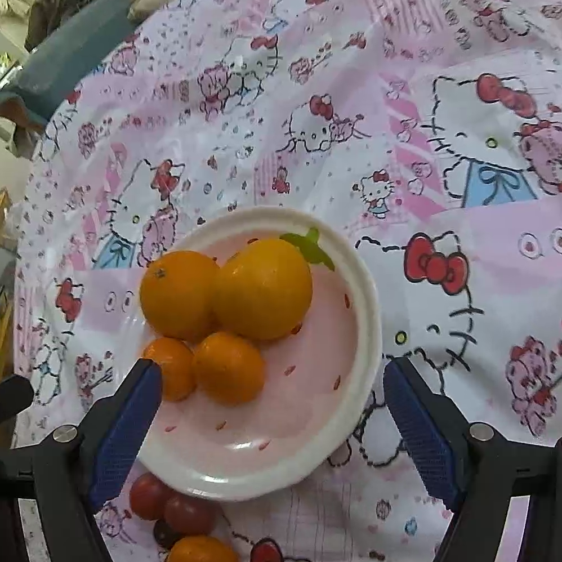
Operator: Grasp planning: width of the orange?
Robot: 5.7 cm.
Operator: Can you estimate how far the orange @ (263, 289) is from the tomatoes @ (188, 514)?
Robot: 14.6 cm.
Operator: Is it the plate or the green leaf that's farther from the camera?
Robot: The green leaf.
Operator: distance from camera to the orange?
Robot: 19.0 cm.
Operator: How long would a straight line from the mandarins @ (229, 368) to the plate @ (366, 292) be?
Robot: 8.7 cm.
